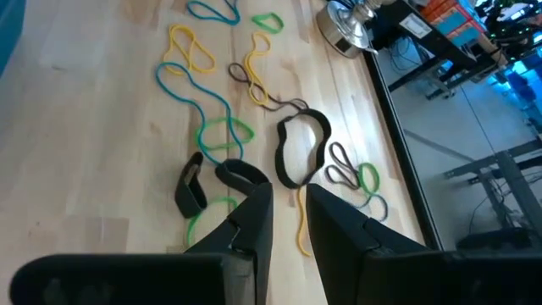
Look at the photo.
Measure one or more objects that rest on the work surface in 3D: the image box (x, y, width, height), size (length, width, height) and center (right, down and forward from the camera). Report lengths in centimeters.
1. black elastic band: [174, 152, 33, 67], [5.5, 2.2, 2.0], [-7.4, 3.0, 24.9] cm

